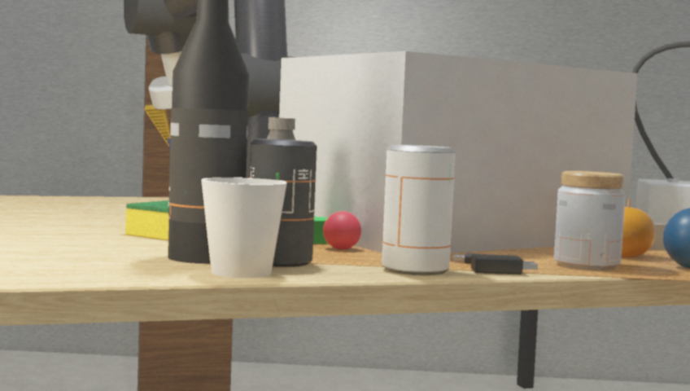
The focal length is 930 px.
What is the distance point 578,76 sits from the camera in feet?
3.75

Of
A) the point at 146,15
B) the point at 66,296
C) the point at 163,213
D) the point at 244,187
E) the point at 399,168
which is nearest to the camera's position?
the point at 66,296

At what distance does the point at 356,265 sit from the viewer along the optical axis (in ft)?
3.07

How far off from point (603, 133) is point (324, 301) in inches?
20.55

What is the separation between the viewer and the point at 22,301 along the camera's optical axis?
745 mm

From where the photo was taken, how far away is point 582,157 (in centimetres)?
116.1

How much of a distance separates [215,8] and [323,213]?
31.5cm

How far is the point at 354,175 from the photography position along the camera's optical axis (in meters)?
1.07

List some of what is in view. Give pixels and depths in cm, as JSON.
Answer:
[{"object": "plug", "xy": [500, 264], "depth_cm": 91.2}, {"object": "can", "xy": [418, 209], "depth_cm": 87.8}, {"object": "cup", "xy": [242, 224], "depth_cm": 82.7}]

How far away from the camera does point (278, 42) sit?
1379mm

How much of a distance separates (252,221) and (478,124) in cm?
34.3

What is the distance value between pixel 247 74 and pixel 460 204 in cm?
29.3

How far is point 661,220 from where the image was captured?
3.972 feet

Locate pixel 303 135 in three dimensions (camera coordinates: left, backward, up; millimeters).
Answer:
(51, -1162, 75)

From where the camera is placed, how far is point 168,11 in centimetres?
149.8

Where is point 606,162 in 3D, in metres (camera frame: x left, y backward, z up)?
(-0.333, -1.187, 0.042)

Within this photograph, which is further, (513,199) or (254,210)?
(513,199)

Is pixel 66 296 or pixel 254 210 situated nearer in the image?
pixel 66 296
